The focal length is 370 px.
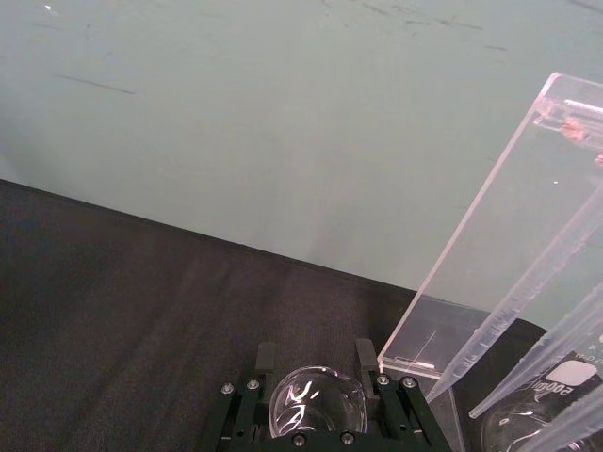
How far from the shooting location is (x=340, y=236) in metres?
0.616

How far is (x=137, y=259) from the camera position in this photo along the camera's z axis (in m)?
0.260

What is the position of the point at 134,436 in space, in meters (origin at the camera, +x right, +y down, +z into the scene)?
(-0.082, 0.103, 0.180)

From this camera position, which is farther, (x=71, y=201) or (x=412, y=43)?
(x=412, y=43)

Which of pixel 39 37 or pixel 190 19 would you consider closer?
pixel 190 19

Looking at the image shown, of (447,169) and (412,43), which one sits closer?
(412,43)

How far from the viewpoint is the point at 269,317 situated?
24.7 cm

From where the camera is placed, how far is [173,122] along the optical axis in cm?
53.4

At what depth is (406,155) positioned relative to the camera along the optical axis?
0.501 meters

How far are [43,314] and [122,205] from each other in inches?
18.49

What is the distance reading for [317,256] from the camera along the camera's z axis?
0.656 meters

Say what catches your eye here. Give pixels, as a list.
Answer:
- small glass beaker (317, 403)

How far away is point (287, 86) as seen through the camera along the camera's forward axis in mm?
471

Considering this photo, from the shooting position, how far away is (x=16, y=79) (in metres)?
0.528

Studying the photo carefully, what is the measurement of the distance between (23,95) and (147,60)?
218 millimetres

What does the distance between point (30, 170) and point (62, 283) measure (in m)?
0.516

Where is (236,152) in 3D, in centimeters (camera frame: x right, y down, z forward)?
(-9.5, -11.0, 54.7)

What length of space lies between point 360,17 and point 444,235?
0.335 meters
